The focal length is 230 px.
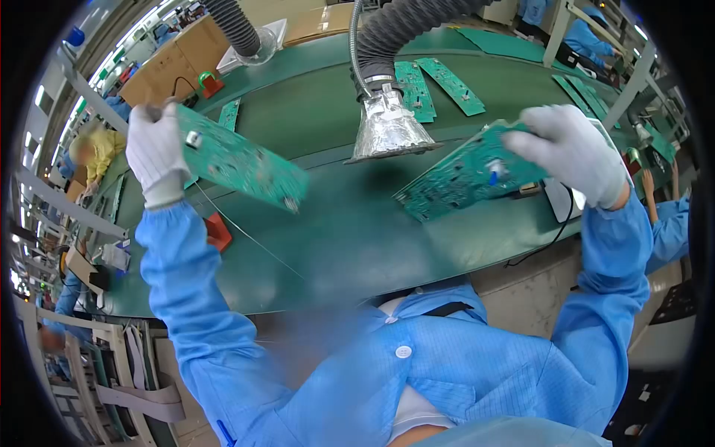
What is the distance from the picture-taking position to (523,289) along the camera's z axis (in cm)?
104.8

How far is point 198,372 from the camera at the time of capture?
0.640 feet

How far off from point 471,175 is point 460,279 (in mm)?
371

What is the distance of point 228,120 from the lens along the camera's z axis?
0.601m

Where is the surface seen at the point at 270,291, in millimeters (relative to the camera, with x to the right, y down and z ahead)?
(-219, 148, 528)

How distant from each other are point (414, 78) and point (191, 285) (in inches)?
28.91

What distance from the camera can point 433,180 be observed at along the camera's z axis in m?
0.317

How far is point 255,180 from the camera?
33.0 cm

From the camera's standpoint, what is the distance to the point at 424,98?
1.762 ft

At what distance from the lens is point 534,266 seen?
44.07 inches

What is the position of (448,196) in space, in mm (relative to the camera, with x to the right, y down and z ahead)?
(136, -54, 325)

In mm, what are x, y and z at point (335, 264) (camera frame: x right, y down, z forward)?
(-49, 67, 478)

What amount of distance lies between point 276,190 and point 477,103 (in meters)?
0.590

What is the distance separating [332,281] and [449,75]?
0.705 m

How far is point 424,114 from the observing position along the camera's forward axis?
0.516 meters

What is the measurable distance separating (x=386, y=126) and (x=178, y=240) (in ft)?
1.036

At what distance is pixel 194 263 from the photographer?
0.694 feet
